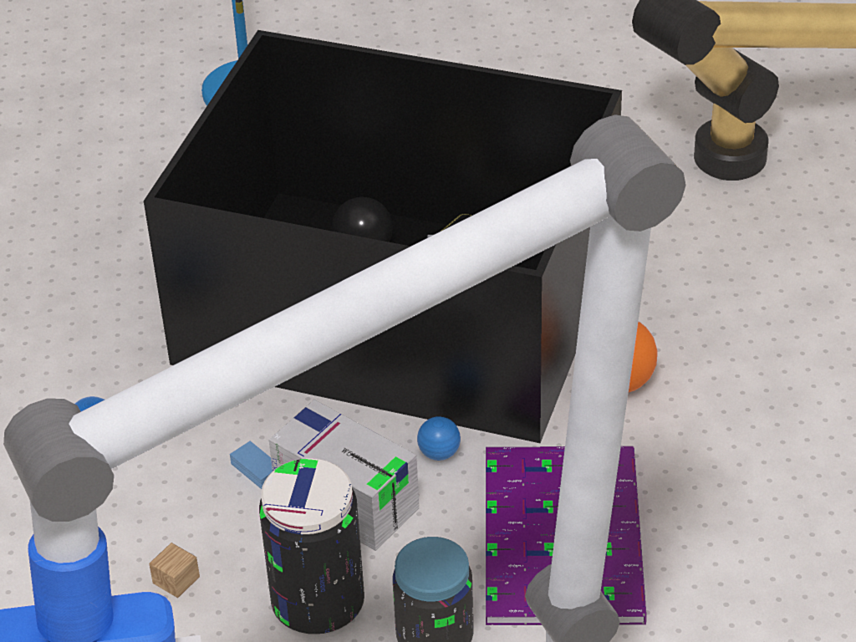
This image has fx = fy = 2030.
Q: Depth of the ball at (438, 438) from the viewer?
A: 1.97m
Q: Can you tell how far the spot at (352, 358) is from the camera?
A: 2.02m
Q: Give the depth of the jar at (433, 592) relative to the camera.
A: 1.75m
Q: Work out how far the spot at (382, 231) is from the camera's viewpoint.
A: 2.19m
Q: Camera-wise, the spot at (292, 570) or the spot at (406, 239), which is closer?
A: The spot at (292, 570)
